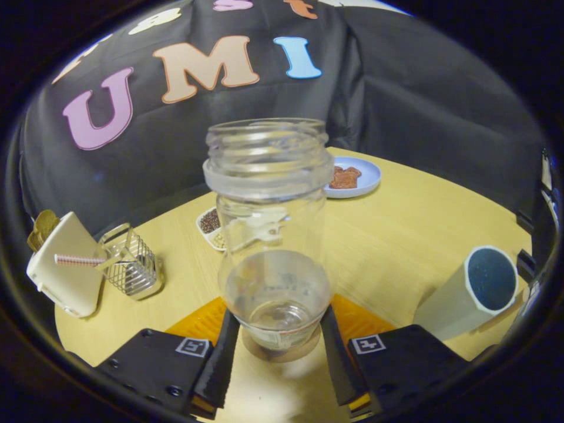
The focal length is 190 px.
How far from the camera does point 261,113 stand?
554mm

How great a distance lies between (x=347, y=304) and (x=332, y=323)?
0.02m

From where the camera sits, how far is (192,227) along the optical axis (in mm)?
332

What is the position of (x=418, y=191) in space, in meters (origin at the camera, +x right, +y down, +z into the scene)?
(0.323, -0.058, 0.375)

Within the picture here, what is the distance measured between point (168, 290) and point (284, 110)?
0.67 metres

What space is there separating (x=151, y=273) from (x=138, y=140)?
0.43m

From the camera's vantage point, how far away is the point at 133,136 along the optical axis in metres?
0.37

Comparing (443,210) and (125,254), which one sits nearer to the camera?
(125,254)

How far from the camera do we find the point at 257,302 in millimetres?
85

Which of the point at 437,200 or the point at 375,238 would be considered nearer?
the point at 375,238

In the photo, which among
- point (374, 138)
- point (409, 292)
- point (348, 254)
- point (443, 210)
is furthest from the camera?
point (374, 138)

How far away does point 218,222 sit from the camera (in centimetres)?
30.9

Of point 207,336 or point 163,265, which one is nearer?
point 207,336

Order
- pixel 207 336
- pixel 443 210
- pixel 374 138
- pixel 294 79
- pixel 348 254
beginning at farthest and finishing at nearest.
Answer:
pixel 374 138 > pixel 294 79 > pixel 443 210 > pixel 348 254 > pixel 207 336

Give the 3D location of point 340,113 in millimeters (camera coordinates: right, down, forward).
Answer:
(257, -505, 726)

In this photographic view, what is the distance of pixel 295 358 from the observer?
13.3cm

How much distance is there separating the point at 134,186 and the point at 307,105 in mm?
672

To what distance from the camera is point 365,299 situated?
0.612ft

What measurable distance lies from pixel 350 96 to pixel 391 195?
2.244 feet

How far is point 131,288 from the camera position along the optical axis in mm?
188

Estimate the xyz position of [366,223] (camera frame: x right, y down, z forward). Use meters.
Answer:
(0.141, 0.022, 0.301)

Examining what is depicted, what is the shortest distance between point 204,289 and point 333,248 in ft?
0.62

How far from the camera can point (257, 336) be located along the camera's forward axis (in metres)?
0.10
